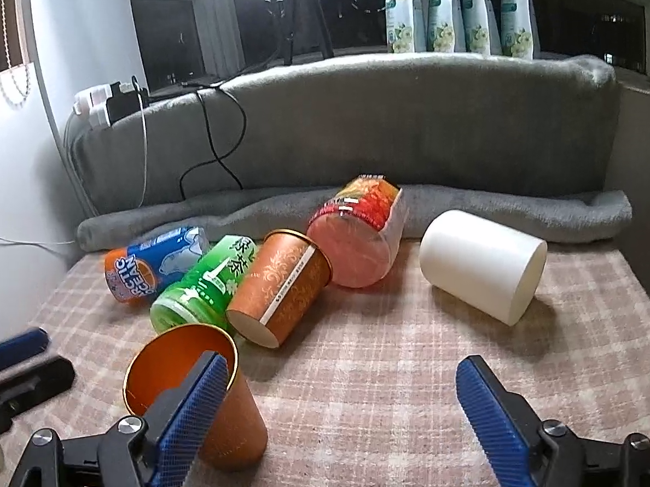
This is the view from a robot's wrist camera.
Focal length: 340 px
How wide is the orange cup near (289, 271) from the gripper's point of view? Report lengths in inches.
2.3 in.
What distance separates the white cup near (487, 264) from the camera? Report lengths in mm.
234 mm.
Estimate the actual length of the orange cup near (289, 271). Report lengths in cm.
9.8 cm.
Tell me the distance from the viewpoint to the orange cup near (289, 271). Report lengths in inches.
10.5 in.
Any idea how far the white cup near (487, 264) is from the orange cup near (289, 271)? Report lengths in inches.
6.1 in.
